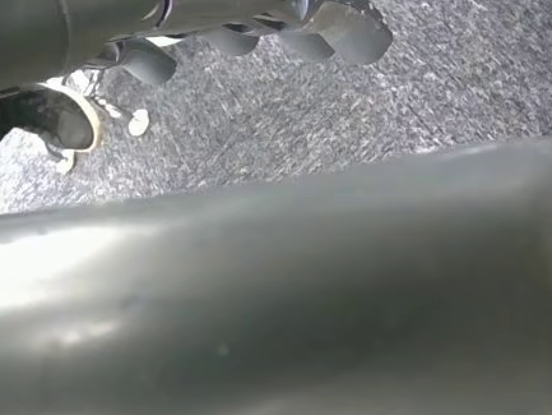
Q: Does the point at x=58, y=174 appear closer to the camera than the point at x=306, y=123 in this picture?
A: Nope.
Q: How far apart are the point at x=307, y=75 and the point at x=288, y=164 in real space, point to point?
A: 6.6 centimeters.
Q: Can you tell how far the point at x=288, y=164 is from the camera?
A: 39.4 centimeters.
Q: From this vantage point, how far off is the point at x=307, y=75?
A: 40.0 centimeters.
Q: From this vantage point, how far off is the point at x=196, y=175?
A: 41.9 centimeters.
